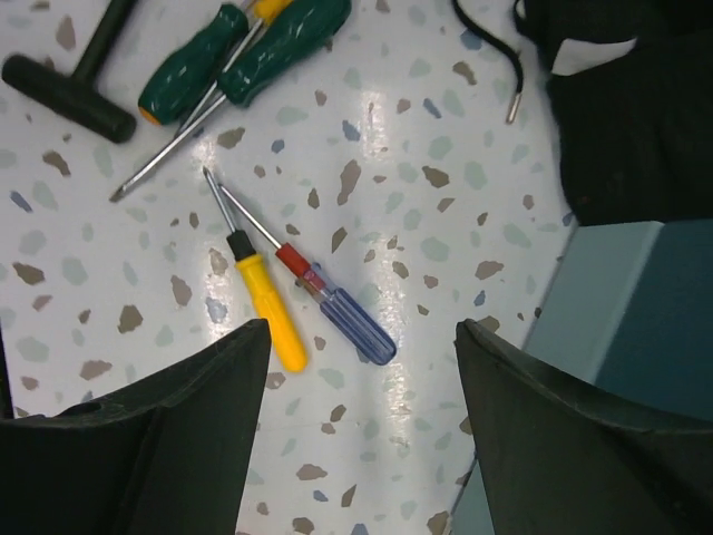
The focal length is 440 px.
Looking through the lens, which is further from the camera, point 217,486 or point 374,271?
point 374,271

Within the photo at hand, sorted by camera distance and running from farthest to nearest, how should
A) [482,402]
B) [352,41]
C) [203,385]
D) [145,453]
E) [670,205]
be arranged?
[352,41] > [670,205] > [482,402] > [203,385] > [145,453]

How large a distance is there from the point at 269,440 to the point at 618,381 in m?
0.220

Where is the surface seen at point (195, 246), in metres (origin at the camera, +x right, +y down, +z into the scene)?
(-0.113, -0.018, 0.290)

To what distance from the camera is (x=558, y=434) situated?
2.78 inches

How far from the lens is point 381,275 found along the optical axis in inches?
11.91

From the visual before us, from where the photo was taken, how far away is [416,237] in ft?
0.994

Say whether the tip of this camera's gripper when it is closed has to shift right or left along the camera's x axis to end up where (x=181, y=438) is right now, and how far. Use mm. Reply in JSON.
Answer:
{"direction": "left", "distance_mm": 33}

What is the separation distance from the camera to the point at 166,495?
2.92 inches

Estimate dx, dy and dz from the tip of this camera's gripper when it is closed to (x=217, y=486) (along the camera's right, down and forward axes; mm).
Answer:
(-32, 30, -50)

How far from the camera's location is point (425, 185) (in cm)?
30.1

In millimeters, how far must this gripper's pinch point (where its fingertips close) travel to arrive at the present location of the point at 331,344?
158

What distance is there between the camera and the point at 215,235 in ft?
0.955

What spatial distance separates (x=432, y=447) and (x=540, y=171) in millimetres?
211

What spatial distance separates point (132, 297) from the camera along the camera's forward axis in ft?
0.947

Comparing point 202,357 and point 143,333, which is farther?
point 143,333

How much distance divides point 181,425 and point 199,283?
0.226 meters

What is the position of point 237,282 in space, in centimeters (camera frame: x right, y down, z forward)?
(-8.6, 0.5, 29.4)

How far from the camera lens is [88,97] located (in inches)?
10.25

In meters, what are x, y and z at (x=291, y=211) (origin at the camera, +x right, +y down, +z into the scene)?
(-0.050, -0.042, 0.294)

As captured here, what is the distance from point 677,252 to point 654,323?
0.037 m

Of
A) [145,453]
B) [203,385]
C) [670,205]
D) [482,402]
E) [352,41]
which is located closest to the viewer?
[145,453]

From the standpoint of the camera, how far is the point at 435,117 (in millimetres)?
299

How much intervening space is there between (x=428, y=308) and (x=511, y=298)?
0.061 meters

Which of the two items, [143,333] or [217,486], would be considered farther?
[143,333]

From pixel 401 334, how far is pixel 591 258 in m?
0.132

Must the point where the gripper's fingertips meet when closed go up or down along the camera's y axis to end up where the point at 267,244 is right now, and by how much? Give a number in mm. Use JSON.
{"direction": "up", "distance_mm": 38}
